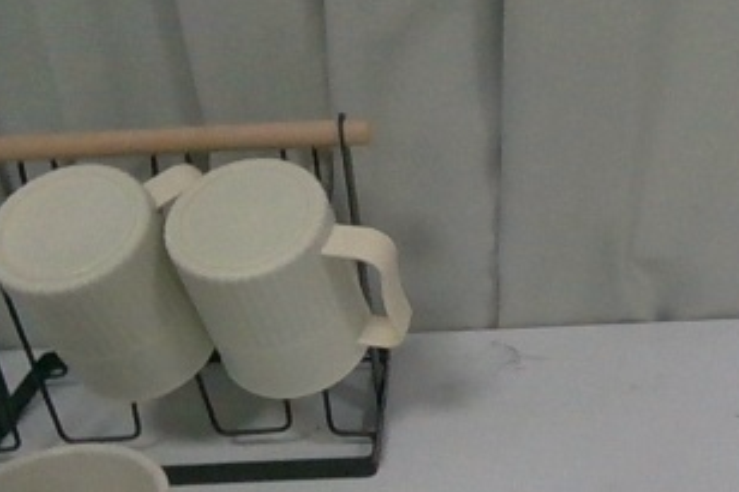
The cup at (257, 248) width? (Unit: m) 0.087 meters
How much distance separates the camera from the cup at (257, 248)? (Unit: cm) 41.8 centimeters or so.
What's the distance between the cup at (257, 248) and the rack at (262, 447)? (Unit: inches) Close to 6.1 inches.
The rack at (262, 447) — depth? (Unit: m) The rack at (262, 447) sits about 0.531 meters away.
